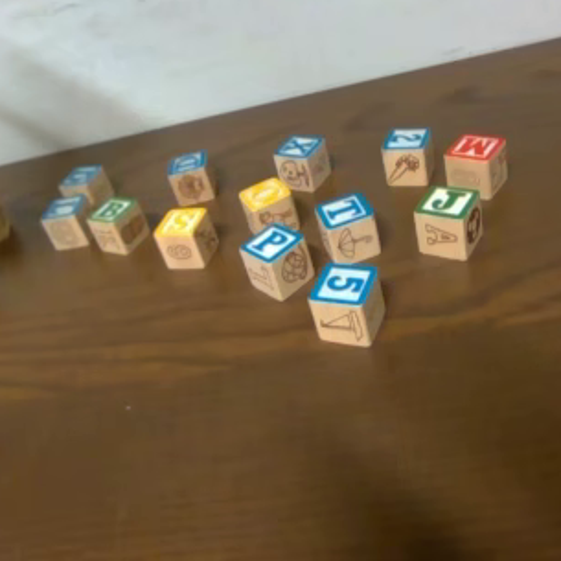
Input: Does the block at (x=344, y=295) surpass 2.4 cm in width?
[A] No
[B] Yes
Output: B
Input: How far is the block at (x=344, y=295) from the red-rimmed cube at (x=475, y=157)?
[A] 27.0 cm
[B] 14.1 cm
Output: B
